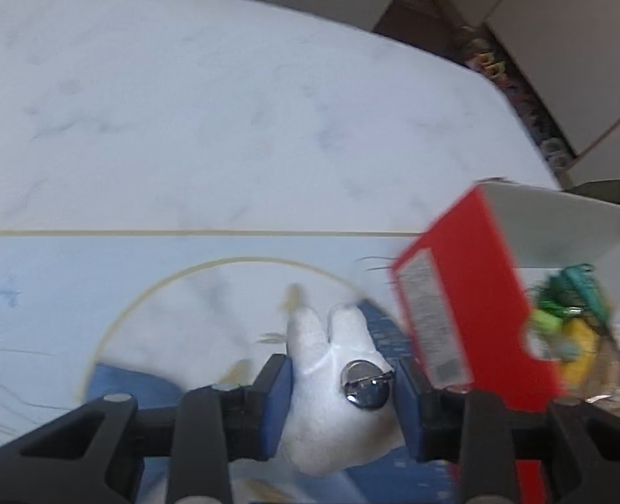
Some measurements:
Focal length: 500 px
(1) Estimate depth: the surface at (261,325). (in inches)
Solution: 12.1in.
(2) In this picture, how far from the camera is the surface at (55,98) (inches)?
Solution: Depth: 12.8in.
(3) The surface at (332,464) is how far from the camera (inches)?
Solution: Its depth is about 5.8in.
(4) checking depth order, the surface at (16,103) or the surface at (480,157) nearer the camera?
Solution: It's the surface at (16,103).
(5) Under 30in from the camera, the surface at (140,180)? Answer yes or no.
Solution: yes
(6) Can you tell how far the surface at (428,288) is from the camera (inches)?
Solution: Roughly 13.1in.
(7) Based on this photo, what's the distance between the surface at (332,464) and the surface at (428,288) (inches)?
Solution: They're about 8.1in apart.
